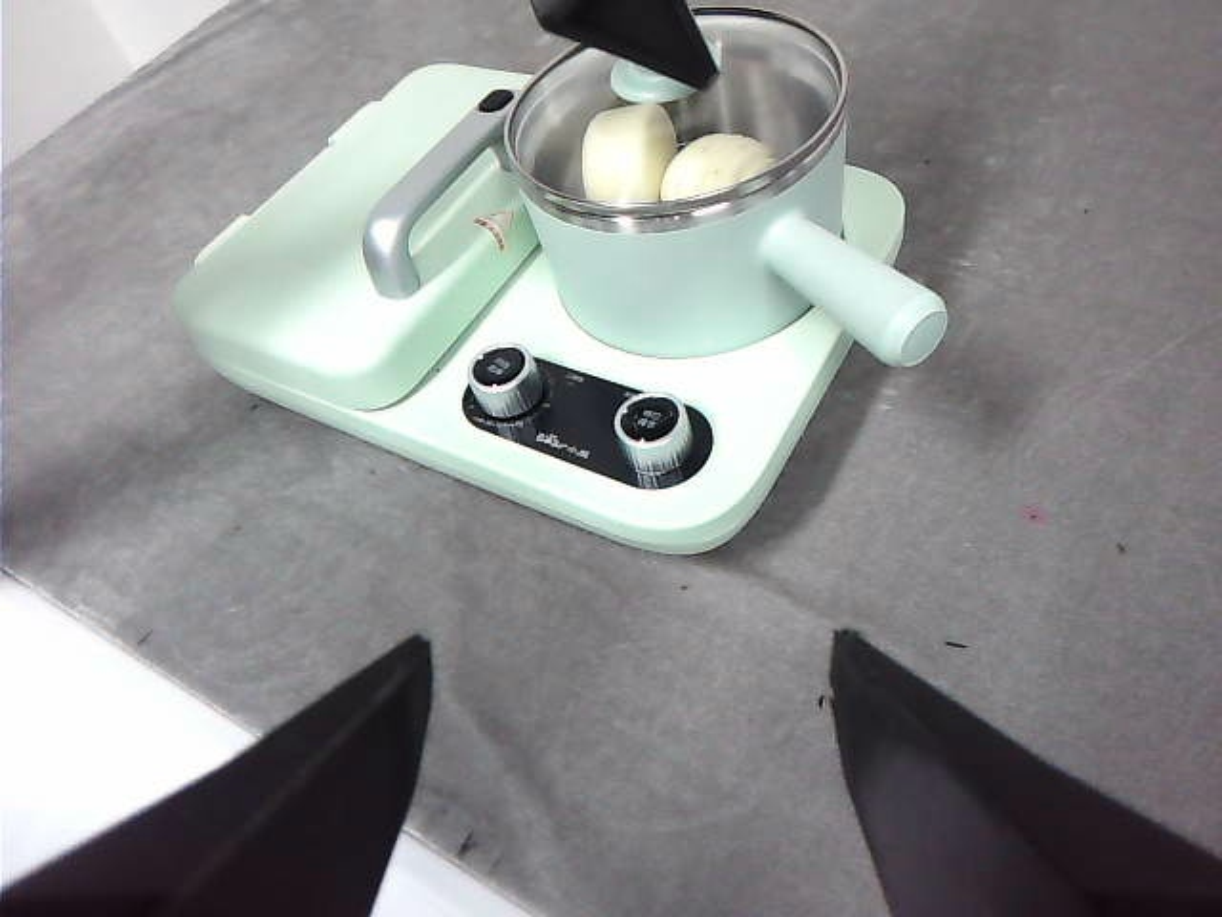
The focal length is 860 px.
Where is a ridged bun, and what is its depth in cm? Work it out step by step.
Location: (718, 165)
Edges: (661, 188), (759, 141)
Size in the image = √((759 − 661)² + (188 − 141)²) = 109 px
Actual size ≈ 5.1 cm
Distance from the camera = focal length × actual size / size in the image = 860 × 5.1 / 109 = 40.2 cm
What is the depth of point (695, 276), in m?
0.379
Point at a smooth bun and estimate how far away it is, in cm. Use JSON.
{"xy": [627, 153], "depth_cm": 42.2}
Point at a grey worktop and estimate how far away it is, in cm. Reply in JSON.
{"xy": [1072, 574], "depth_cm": 37.5}
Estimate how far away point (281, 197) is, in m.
0.522
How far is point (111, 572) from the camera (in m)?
0.484
